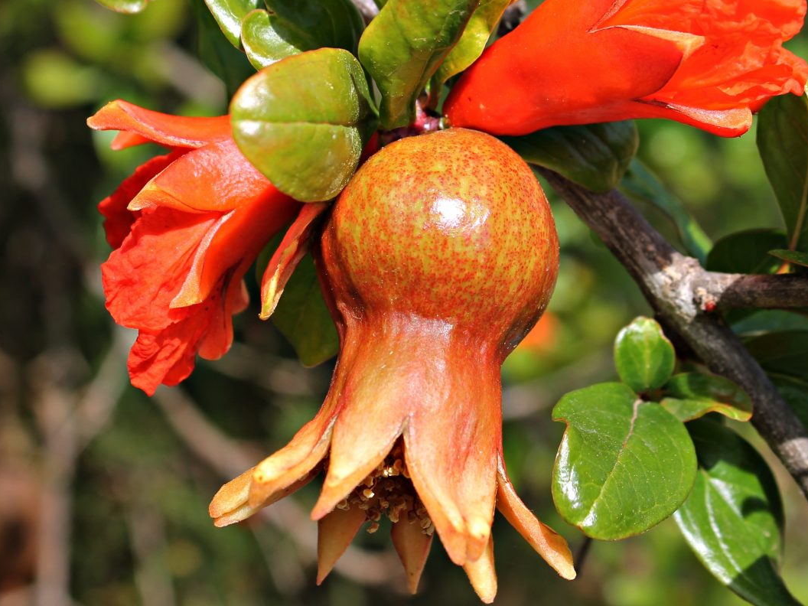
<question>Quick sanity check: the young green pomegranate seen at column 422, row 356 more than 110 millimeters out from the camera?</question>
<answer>Yep</answer>
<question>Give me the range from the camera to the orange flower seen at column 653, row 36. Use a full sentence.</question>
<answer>Along the camera's viewing axis, the orange flower seen at column 653, row 36 is 179 millimeters out.</answer>
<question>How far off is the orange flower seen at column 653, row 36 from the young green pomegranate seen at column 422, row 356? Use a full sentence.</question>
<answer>As the crow flies, the young green pomegranate seen at column 422, row 356 to the orange flower seen at column 653, row 36 is 51 millimeters.</answer>
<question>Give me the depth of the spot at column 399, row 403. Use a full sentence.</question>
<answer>The depth of the spot at column 399, row 403 is 176 millimeters.</answer>
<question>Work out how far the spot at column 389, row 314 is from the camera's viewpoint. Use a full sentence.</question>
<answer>The spot at column 389, row 314 is at a depth of 183 millimeters.</answer>
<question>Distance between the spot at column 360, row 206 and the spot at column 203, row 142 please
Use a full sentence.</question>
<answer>In the real scene, the spot at column 360, row 206 and the spot at column 203, row 142 are separated by 27 millimeters, point to point.</answer>
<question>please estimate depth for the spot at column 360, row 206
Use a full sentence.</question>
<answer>The distance from the camera to the spot at column 360, row 206 is 182 millimeters.</answer>
